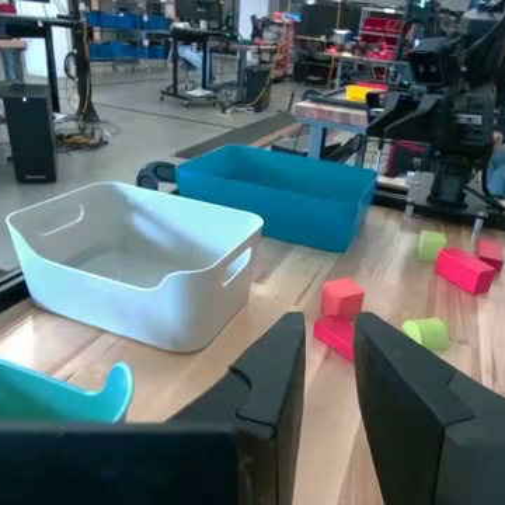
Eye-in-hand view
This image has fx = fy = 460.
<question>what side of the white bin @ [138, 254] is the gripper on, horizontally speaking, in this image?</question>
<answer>right</answer>
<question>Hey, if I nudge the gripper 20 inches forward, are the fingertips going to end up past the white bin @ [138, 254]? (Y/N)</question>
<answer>Y</answer>
